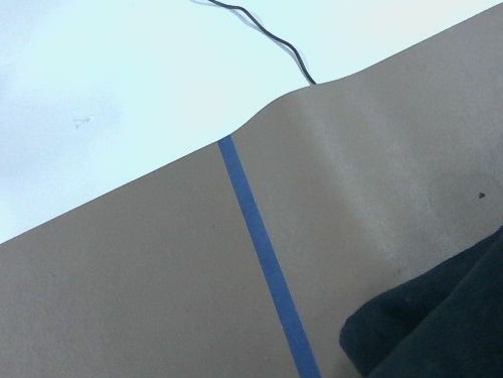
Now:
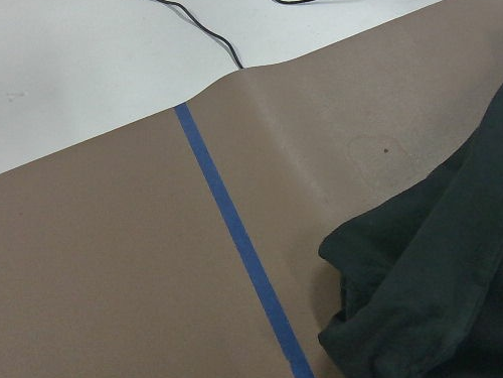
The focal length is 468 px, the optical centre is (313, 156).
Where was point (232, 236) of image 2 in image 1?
[280, 313]
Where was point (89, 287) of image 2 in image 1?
[116, 372]
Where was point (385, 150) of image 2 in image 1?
[481, 195]
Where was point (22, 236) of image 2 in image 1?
[53, 302]
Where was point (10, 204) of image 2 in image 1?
[44, 262]
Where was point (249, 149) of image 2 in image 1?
[303, 195]
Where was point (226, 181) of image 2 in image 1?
[274, 238]
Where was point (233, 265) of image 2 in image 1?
[280, 355]
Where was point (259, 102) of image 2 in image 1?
[315, 131]
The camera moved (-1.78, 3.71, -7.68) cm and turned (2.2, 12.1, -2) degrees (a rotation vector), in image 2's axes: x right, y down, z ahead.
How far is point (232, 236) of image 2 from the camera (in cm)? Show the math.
In image 1: (280, 313)
Lens distortion: small
Corrected for the turn = (280, 313) rotated by (-2.2, -12.1, 2) degrees = (170, 337)
Disparity in y = 337 - 236 = 101 px
Pixels from centre = 337 - 156 = 181 px
Depth = (focal length × move down - pixels from centre × move ahead) / disparity = (468 × 3.71 - 181 × (-7.68)) / 101 = (1736.28 - (-1390.08)) / 101 = 3126.36 / 101 = 31.0 cm
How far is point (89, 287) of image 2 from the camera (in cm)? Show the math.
In image 1: (116, 372)
Lens distortion: small
Corrected for the turn = (116, 372) rotated by (-2.2, -12.1, 2) degrees = (-29, 414)
Disparity in y = 414 - 287 = 127 px
Pixels from centre = 414 - 156 = 258 px
Depth = (focal length × move down - pixels from centre × move ahead) / disparity = (468 × 3.71 - 258 × (-7.68)) / 127 = (1736.28 - (-1981.44)) / 127 = 3717.72 / 127 = 29.3 cm
